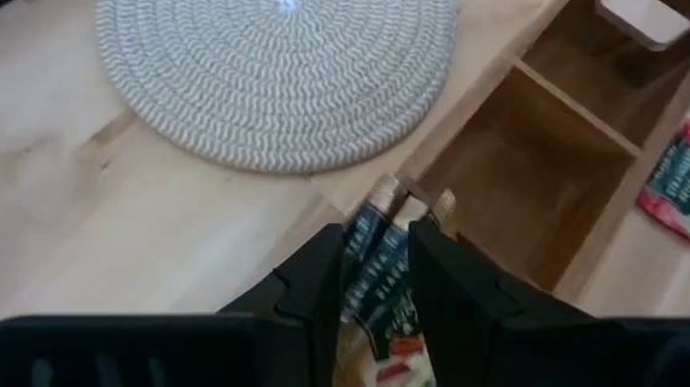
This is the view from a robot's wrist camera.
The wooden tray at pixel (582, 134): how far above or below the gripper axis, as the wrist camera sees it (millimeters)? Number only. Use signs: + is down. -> -13
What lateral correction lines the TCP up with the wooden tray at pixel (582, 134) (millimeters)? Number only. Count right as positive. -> 95
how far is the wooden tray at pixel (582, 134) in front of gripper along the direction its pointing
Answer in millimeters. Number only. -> 70
